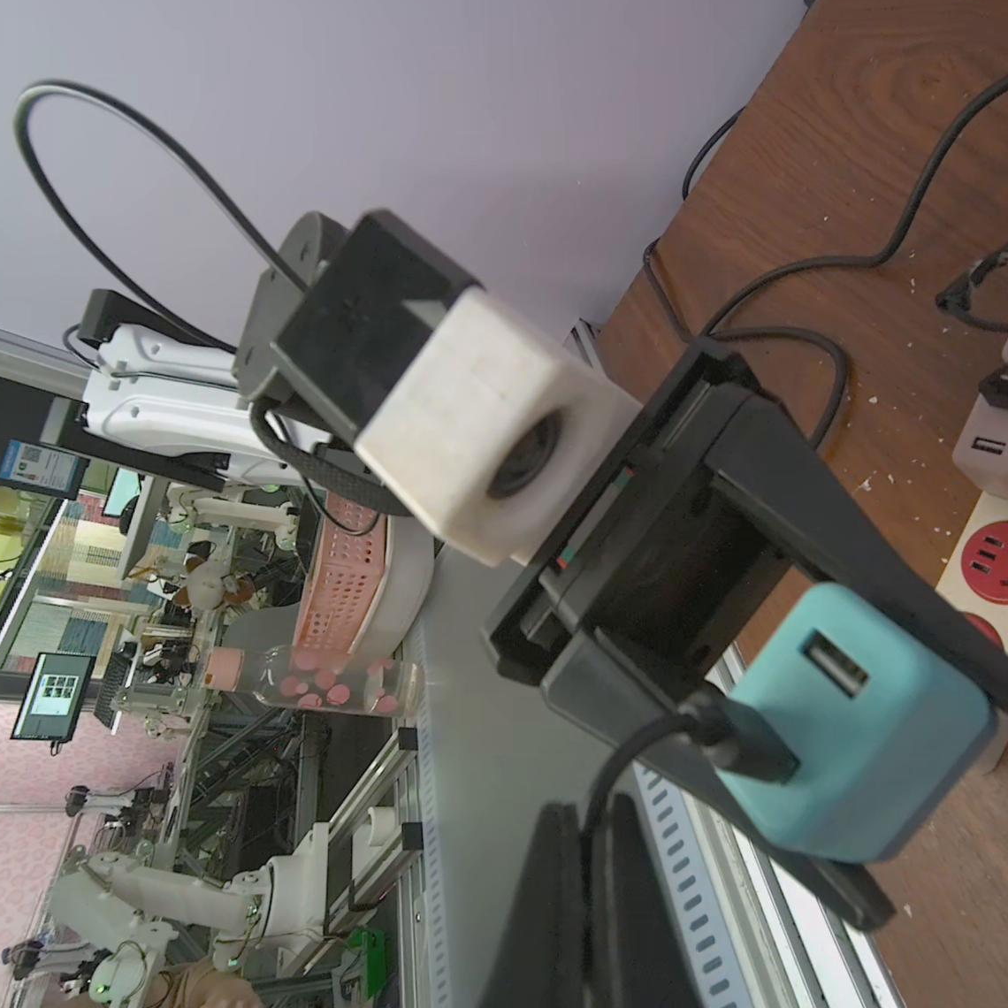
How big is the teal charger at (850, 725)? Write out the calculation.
Real size ≈ 4.2 cm
Opposite edges: (766, 836), (916, 641)
Size in the image = √((916 − 766)² + (836 − 641)²) = 246 px
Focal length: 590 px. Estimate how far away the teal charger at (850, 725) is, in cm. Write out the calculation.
Distance = focal length × real size ÷ size in the image = 590 × 4.2 ÷ 246 = 10.1 cm
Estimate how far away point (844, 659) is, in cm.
10.9
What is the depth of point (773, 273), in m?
0.458
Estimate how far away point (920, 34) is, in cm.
40.7
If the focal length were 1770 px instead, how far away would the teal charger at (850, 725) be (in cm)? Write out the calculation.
Distance = focal length × real size ÷ size in the image = 1770 × 4.2 ÷ 246 = 30.2 cm
